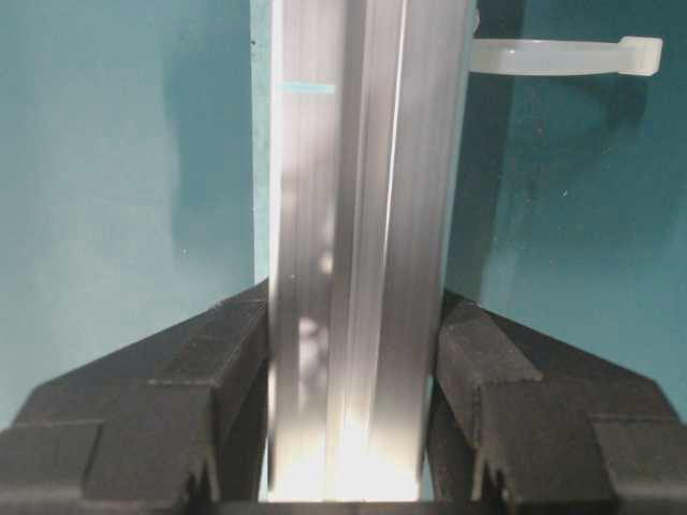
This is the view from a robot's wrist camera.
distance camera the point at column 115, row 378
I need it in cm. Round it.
Roughly 9 cm from the viewpoint.
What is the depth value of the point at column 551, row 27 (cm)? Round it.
Approximately 16 cm.
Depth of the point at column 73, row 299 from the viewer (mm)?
Roughly 183 mm from the viewpoint.
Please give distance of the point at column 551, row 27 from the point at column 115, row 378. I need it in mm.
Somewhere around 122 mm.
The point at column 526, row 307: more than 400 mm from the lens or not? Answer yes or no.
no
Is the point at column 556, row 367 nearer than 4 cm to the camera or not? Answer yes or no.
no
